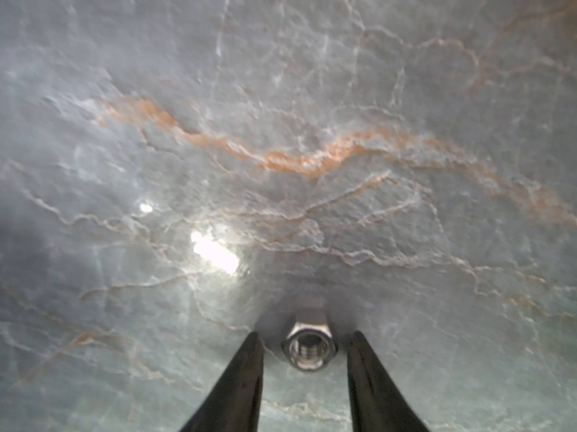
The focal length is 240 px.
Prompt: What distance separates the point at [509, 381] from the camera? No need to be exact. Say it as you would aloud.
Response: Nine centimetres.

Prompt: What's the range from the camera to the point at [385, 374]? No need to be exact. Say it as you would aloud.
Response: Seven centimetres.

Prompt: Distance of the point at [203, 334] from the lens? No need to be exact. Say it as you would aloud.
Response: Ten centimetres.

